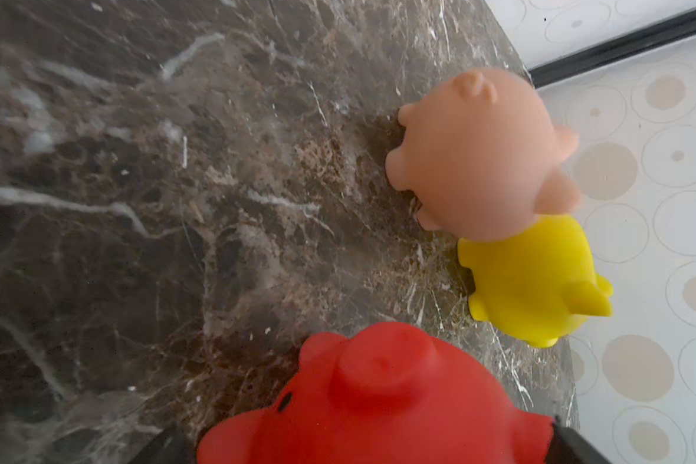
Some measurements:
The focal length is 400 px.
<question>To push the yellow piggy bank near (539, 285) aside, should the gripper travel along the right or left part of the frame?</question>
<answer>right</answer>
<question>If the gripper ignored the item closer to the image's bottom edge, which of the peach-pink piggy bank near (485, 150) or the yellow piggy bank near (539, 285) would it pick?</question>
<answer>the peach-pink piggy bank</answer>
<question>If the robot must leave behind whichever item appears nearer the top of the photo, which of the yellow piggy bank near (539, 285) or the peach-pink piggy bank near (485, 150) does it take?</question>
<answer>the yellow piggy bank</answer>
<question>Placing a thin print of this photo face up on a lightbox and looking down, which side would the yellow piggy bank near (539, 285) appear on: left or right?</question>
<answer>right</answer>
